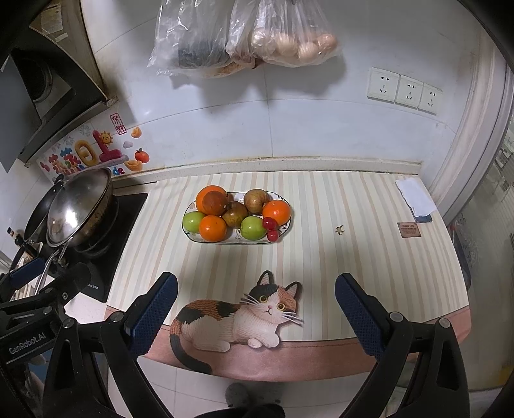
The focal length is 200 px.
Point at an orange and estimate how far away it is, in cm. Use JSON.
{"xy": [213, 227], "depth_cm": 42.8}
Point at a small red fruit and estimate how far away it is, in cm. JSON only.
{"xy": [272, 234], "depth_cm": 42.0}
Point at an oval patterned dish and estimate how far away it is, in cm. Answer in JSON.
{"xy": [234, 237], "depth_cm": 47.3}
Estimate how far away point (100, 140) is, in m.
0.516
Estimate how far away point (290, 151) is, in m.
0.568
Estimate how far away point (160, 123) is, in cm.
49.4
